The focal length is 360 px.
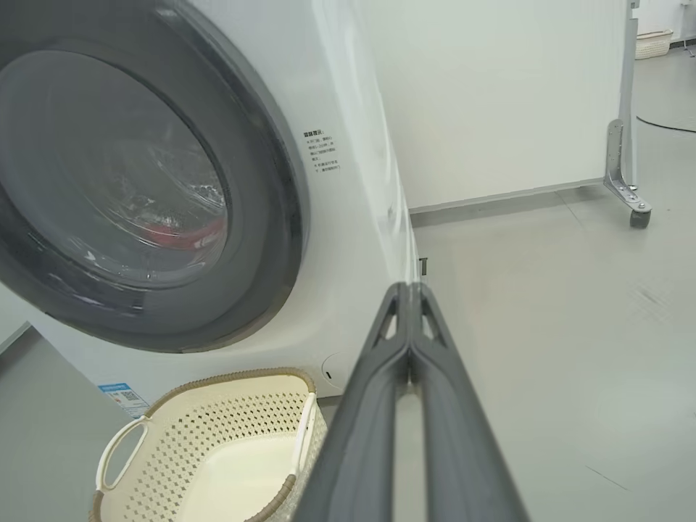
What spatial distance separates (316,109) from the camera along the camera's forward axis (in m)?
0.351

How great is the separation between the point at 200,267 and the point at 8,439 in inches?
28.47

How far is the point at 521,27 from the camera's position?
705 millimetres

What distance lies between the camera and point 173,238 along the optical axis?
55.5 cm

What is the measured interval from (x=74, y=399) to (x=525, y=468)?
946 mm

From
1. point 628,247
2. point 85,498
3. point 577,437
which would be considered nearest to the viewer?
point 577,437

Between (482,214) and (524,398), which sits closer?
(524,398)

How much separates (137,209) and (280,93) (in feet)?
1.006

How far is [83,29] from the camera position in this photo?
33.5 centimetres

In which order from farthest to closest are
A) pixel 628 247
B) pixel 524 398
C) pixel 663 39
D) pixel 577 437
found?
1. pixel 663 39
2. pixel 628 247
3. pixel 524 398
4. pixel 577 437

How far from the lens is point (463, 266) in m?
0.856

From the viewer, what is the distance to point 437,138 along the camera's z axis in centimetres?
88.5

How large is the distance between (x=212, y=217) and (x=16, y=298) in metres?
0.314

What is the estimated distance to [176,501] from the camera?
1.811ft

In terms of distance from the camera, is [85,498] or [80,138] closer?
[80,138]

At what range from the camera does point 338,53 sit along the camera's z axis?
35.7 cm

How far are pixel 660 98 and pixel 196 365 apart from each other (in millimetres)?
1951

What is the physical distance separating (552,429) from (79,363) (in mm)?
746

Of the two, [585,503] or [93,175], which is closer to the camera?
[585,503]

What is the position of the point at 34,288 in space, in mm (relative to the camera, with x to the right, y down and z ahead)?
(-400, 36, 493)

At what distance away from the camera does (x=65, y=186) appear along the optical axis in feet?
1.657

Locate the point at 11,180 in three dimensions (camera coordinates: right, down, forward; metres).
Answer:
(-0.401, -0.096, 0.458)

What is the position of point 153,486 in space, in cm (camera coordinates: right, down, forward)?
(-27.4, 31.8, 53.0)
